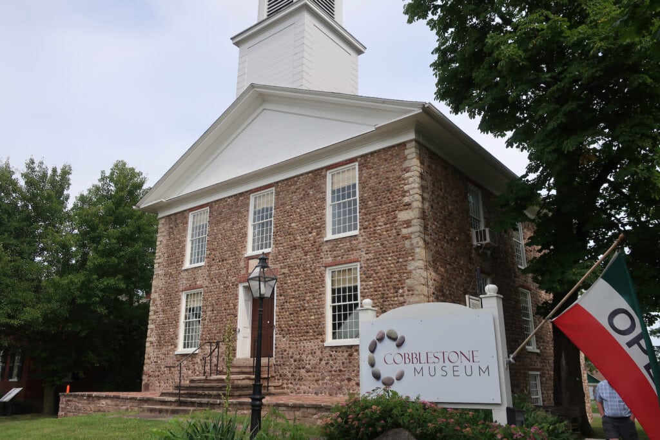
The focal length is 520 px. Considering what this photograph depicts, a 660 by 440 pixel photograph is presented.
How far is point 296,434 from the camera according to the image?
7527 mm

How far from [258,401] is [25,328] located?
61.2 ft

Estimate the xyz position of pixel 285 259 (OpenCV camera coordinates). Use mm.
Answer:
(-1301, 1178, 15180)

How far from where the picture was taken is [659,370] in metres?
5.27

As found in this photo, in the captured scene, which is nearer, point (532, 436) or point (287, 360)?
point (532, 436)

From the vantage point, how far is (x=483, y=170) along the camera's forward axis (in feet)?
53.7

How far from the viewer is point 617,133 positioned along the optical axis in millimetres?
10820

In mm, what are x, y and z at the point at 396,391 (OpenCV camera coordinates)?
(1070, 2749, 8258)

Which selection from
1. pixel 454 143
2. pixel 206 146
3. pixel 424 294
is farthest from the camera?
pixel 206 146

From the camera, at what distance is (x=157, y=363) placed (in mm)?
17500

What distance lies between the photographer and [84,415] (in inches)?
511

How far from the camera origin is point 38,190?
85.8 ft

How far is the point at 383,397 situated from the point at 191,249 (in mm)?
12067

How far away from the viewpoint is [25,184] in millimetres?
25891

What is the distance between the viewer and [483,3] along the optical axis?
43.6 feet

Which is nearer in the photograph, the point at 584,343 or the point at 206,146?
the point at 584,343

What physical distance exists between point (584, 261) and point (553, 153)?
2.68 m

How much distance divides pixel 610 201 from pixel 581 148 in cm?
238

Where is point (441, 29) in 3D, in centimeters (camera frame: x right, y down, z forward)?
(303, -520, 1403)

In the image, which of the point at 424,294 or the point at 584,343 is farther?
the point at 424,294

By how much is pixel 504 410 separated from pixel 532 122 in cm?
776

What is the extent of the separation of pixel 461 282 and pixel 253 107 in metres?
9.06

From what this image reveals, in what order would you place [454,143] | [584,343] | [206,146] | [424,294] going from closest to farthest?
[584,343]
[424,294]
[454,143]
[206,146]
